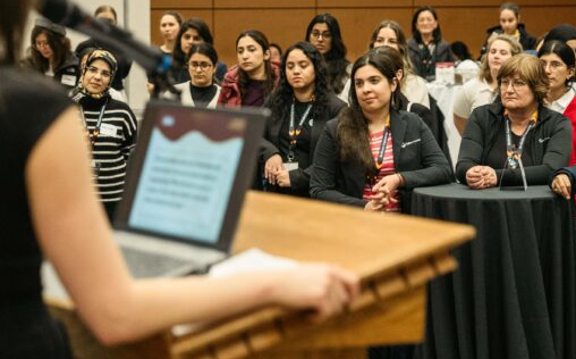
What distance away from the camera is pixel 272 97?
6.74m

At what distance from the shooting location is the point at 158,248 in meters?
2.15

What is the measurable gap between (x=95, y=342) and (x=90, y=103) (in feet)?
14.8

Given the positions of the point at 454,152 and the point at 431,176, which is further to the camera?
the point at 454,152

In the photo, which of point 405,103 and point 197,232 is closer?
point 197,232

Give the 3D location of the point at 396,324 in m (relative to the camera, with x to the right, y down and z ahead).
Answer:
(0.18, 0.24, 2.16)

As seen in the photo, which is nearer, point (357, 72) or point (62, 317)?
point (62, 317)

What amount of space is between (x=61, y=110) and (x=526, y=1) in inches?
582

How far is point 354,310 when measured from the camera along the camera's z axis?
2116mm

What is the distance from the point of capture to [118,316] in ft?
6.00

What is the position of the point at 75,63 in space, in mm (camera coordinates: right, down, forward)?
(-1273, -700, 7785)

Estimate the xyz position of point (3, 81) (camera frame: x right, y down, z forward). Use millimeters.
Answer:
(-379, -132, 1742)

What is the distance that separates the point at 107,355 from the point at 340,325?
0.38 meters

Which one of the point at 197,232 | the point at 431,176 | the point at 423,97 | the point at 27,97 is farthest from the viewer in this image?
the point at 423,97

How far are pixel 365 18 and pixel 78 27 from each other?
1317 centimetres

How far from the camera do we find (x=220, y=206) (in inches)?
82.3

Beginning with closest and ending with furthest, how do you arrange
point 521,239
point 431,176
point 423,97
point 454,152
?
point 521,239, point 431,176, point 423,97, point 454,152

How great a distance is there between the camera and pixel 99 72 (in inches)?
257

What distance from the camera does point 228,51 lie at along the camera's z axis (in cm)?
1454

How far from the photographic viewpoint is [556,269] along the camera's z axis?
4591mm

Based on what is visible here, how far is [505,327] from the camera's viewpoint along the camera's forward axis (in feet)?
15.0

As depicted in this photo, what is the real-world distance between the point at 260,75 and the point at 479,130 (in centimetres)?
267

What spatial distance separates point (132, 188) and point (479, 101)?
567 cm
